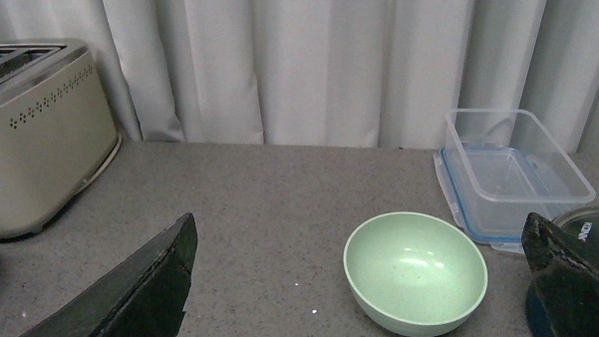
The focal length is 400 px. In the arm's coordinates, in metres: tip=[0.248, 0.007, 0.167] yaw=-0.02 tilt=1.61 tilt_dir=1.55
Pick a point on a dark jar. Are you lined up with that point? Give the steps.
Dark jar: pixel (598, 234)
Going straight down, the gripper lands: below the image
Error right in the image ≈ 0.264 m
Error up in the image ≈ 0.221 m
Image right, in the arm's axes = (cos(yaw), sin(yaw)) = (cos(-0.02), sin(-0.02)) = (1.000, -0.020)
Image up, in the arm's axes = (-sin(yaw), cos(yaw)) = (0.020, 1.000)
Move = error right × image right + error up × image up = 0.264 × (1.000, -0.020) + 0.221 × (0.020, 1.000) = (0.268, 0.216) m
Target = tip + move = (0.248, 0.007) + (0.268, 0.216) = (0.516, 0.223) m
Length of the move = √(0.268² + 0.216²) = 0.344 m
Lined up (within 0.02 m)? 0.344 ≥ 0.02, so no
